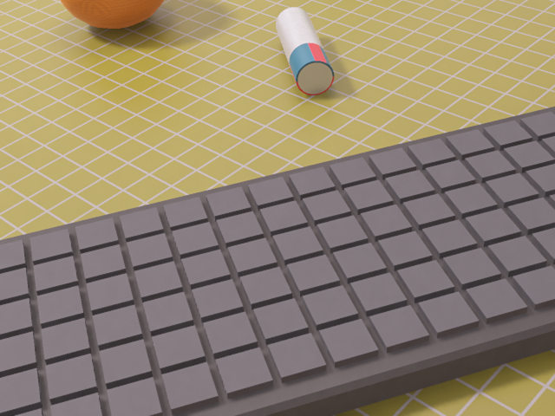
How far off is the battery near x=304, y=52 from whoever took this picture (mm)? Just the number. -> 466
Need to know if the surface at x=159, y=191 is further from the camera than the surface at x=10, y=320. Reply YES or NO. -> YES.
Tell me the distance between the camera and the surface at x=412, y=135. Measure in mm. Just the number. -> 431
